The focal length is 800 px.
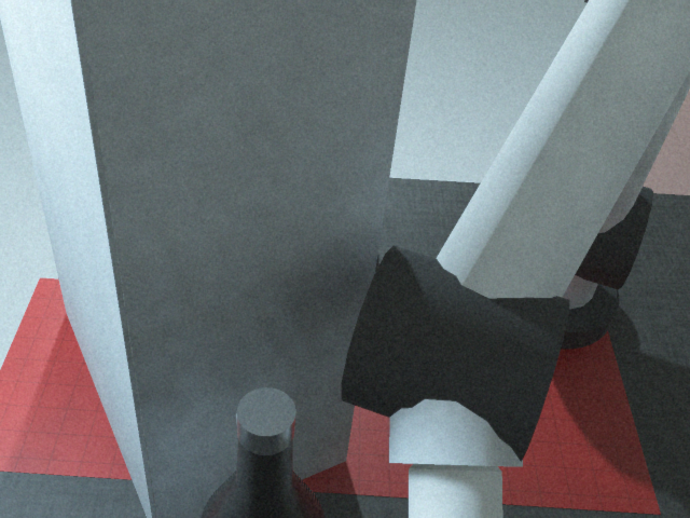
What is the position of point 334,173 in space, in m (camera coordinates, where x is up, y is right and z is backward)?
(0.052, -0.006, -0.488)

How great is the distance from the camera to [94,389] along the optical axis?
77.3cm

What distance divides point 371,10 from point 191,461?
36.8 cm

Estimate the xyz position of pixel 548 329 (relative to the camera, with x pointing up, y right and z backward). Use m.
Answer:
(-0.041, 0.117, -0.463)

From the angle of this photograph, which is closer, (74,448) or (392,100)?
(392,100)

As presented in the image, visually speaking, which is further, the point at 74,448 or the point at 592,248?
the point at 592,248

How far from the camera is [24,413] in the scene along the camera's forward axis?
0.75 metres

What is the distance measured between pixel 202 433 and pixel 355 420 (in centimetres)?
21.2

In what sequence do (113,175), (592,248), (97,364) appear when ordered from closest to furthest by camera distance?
(113,175), (97,364), (592,248)

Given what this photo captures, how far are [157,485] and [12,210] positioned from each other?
5.657ft

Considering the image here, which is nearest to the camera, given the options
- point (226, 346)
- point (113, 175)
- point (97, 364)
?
point (113, 175)

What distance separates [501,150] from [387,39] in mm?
126

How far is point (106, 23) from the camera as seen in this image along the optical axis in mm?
357

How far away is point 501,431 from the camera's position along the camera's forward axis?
1.527 ft

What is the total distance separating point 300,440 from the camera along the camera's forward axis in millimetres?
675

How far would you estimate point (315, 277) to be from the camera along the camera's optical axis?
0.54 meters

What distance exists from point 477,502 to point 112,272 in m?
0.25

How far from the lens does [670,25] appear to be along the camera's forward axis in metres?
0.51

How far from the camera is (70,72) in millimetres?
397

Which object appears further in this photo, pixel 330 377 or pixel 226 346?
pixel 330 377

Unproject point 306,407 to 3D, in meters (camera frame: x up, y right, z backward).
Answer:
(-0.119, -0.031, -0.645)

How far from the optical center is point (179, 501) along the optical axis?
64.3cm

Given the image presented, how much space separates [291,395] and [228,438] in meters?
0.06
